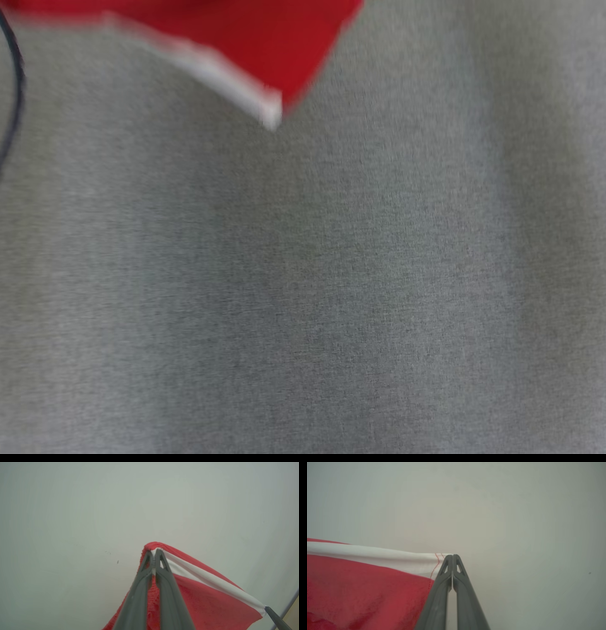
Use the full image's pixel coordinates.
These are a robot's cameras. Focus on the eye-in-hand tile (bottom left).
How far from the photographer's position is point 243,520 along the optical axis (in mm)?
449

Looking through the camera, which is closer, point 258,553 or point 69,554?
point 69,554

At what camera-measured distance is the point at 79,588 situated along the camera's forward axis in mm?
319

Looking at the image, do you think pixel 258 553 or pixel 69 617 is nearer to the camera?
pixel 69 617

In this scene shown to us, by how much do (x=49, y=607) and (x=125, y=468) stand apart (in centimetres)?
41.2

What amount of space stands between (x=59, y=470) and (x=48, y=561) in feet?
0.69

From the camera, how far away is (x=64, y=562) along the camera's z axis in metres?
0.29

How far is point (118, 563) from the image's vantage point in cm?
34.6

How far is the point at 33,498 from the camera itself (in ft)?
0.82

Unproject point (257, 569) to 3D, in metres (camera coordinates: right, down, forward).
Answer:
(0.499, 0.108, 0.514)

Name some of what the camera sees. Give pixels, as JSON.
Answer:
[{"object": "garment", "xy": [210, 604]}]

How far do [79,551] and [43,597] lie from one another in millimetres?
151

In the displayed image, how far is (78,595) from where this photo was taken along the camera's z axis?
32.1 cm

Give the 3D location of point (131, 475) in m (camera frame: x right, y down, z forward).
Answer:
(-0.045, -0.181, 0.309)

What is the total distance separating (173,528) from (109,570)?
9.16 inches

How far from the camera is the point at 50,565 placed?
0.28 meters

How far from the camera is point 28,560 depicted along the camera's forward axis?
0.27 metres

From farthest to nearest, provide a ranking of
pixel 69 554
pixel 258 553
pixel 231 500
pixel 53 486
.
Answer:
pixel 258 553 > pixel 231 500 > pixel 69 554 > pixel 53 486
